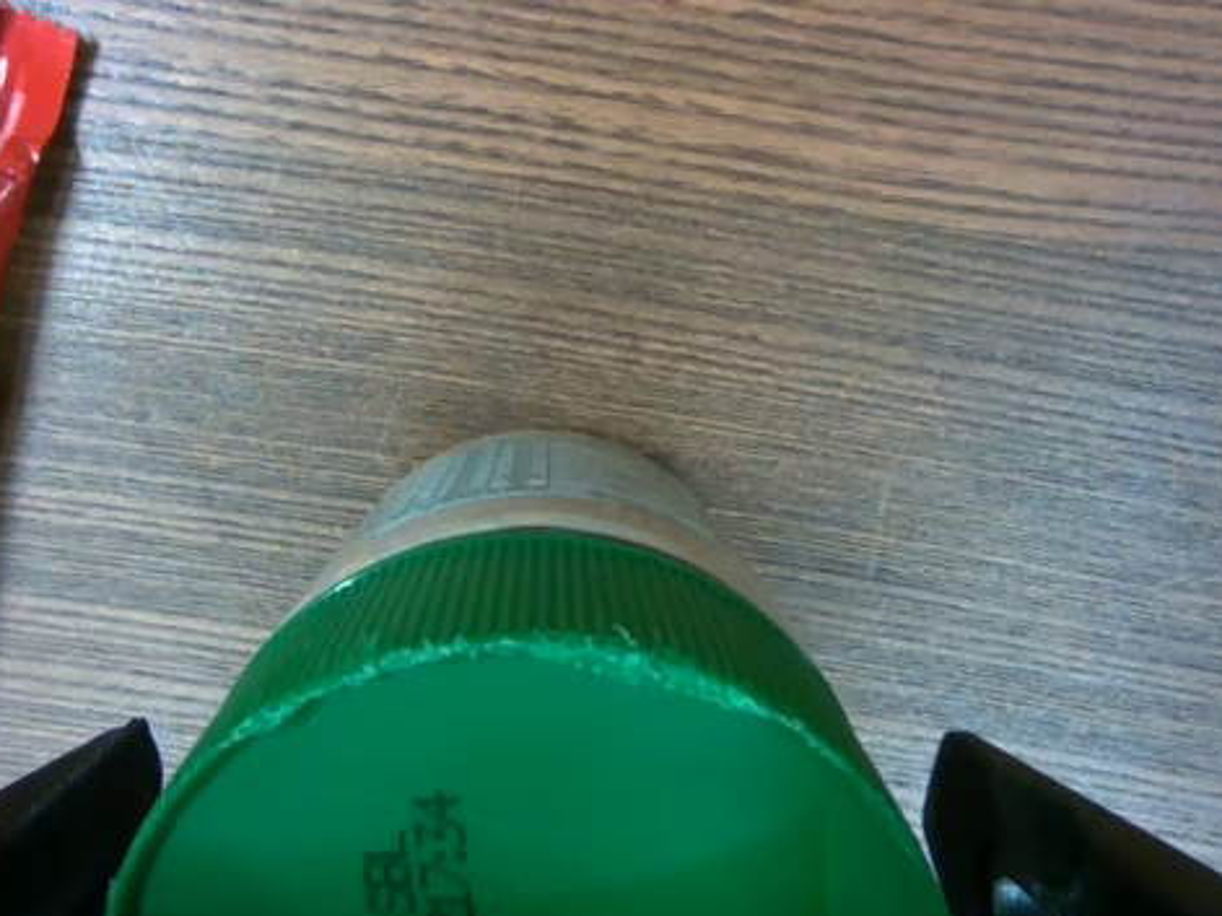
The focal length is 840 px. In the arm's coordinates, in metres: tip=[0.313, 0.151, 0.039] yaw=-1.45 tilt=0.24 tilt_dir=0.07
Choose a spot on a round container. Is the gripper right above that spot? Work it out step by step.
Round container: pixel (530, 748)
Spot straight below the gripper: (538, 611)
Offset right in the picture ~ -0.001 m
Offset up in the picture ~ 0.022 m (measured parallel to the ground, though from here the point appears below the landing spot)
Picture right, in the arm's axes = (cos(yaw), sin(yaw)) = (cos(-1.45), sin(-1.45)) = (0.121, -0.993)
Picture up, in the arm's axes = (-sin(yaw), cos(yaw)) = (0.993, 0.121)
Move = offset right * picture right + offset up * picture up = -0.001 * (0.121, -0.993) + 0.022 * (0.993, 0.121) = (0.022, 0.004) m
Goal = tip + move = (0.313, 0.151) + (0.022, 0.004) = (0.335, 0.155) m
Distance to move = sqrt(0.022**2 + 0.004**2) = 0.022 m
Lined up (within 0.02 m)? 0.022 >= 0.02, so no
